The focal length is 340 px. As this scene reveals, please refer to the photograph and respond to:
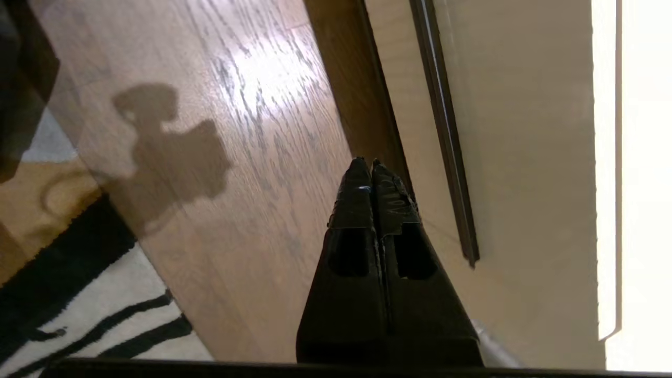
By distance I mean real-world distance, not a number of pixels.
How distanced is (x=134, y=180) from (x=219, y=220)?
14.2 centimetres

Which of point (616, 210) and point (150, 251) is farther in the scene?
point (150, 251)

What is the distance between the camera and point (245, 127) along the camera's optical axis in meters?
0.552

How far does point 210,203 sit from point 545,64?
0.501 m

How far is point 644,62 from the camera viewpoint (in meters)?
0.207

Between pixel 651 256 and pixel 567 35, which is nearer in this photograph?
pixel 567 35

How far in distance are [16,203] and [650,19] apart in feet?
2.328

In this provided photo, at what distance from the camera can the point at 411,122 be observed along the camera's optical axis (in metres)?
0.444

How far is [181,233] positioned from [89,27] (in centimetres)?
32.5

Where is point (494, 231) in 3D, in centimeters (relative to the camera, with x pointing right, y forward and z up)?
(17.0, 36.2, -4.7)

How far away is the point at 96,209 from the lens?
0.507 meters

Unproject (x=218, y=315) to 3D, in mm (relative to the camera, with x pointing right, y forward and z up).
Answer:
(-219, 613, -234)

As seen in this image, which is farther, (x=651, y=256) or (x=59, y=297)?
(x=59, y=297)

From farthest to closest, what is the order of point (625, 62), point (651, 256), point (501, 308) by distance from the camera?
point (501, 308) → point (651, 256) → point (625, 62)

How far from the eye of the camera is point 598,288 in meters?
0.263

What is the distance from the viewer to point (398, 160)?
2.121ft

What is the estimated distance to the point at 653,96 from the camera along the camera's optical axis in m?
0.218

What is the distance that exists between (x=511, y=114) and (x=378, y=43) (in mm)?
237

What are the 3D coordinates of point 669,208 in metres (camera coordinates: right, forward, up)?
(0.260, 0.259, -0.016)

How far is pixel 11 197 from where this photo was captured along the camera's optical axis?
0.466 m

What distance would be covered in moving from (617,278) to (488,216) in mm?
122

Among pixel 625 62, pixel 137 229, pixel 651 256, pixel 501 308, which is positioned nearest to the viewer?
pixel 625 62

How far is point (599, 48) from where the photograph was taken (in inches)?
7.74
